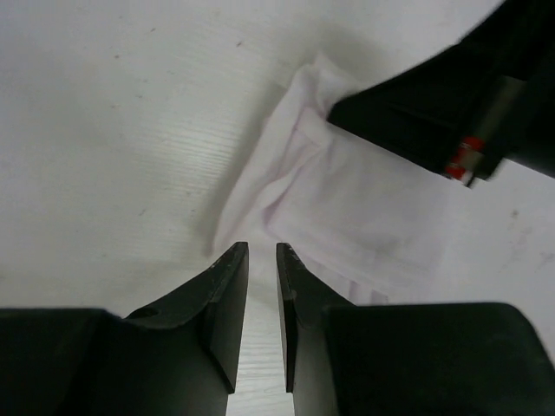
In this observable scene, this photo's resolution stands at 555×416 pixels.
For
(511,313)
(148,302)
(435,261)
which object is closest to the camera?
(511,313)

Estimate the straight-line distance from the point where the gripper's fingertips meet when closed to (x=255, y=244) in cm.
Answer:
7.9

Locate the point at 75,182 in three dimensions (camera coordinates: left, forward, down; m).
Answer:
(0.106, 0.183, -0.017)

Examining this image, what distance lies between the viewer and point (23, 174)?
6.81 inches

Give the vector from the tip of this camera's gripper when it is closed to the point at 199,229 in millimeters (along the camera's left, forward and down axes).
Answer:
(40, 62, -6)

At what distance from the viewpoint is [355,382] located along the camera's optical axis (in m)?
0.029

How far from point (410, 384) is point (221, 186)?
19.7 centimetres

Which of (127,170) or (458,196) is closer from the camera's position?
(127,170)

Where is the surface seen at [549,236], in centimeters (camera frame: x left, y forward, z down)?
(-32.5, 39.0, 2.7)

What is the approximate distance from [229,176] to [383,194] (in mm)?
134

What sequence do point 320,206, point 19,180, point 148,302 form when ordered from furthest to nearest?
point 320,206 → point 148,302 → point 19,180

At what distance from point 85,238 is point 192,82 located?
11.3cm

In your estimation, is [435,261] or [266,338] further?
[435,261]

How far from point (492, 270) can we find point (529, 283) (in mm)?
69

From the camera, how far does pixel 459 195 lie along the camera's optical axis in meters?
0.322

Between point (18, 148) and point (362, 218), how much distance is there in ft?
0.745

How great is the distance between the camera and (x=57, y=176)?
0.179 m

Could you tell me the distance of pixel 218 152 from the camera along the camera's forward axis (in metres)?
0.219

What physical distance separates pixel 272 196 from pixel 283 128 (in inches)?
1.85

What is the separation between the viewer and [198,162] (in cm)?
21.3

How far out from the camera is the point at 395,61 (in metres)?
0.290

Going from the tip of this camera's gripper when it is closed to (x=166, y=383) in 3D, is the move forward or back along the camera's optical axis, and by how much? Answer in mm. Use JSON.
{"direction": "back", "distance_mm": 100}

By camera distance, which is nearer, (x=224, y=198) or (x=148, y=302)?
(x=148, y=302)

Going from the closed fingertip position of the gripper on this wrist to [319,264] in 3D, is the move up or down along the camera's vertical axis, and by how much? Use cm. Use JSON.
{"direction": "down", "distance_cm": 2.2}

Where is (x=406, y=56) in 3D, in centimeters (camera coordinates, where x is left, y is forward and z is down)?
(-11.9, 29.6, -13.8)

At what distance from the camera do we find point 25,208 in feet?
0.567

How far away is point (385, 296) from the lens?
27.6 centimetres
